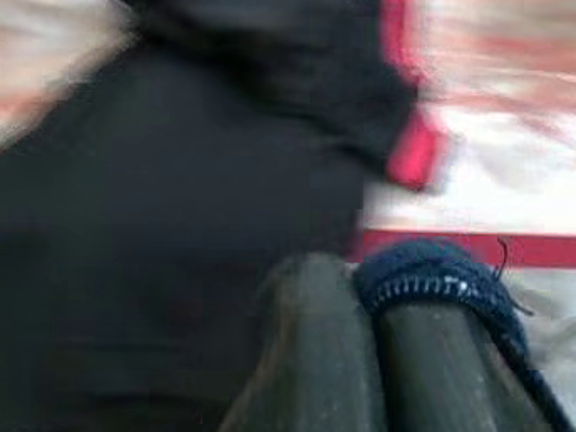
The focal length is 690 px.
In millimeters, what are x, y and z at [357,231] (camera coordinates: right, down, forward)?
(29, 7, 285)

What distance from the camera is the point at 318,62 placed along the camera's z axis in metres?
0.321

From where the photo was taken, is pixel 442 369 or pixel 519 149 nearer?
pixel 442 369

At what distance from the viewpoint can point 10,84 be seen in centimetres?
43.5

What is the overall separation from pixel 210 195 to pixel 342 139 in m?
0.068

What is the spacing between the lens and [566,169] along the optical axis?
13.41 inches

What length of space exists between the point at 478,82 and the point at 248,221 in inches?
9.65

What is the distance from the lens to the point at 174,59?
375mm

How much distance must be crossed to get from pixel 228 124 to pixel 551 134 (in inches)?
7.28

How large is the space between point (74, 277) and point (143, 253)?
30 mm

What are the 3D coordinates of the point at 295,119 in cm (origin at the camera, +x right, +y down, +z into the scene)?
(0.4, -4.5, 31.7)

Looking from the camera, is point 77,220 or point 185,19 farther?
point 185,19

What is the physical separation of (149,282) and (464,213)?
0.141m

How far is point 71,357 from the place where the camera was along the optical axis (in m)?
0.286

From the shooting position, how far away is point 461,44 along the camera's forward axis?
52.6 cm

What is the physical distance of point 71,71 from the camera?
0.454 meters

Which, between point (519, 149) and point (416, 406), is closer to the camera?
point (416, 406)

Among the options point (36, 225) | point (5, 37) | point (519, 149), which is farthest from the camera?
point (5, 37)

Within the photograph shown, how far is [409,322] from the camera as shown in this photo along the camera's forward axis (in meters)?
0.072

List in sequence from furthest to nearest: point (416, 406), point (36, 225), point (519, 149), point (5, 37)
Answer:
point (5, 37) → point (519, 149) → point (36, 225) → point (416, 406)

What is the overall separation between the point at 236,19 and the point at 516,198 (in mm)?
167

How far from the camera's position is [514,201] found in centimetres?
31.3

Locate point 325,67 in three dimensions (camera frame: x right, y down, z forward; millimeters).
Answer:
(18, -69, 321)
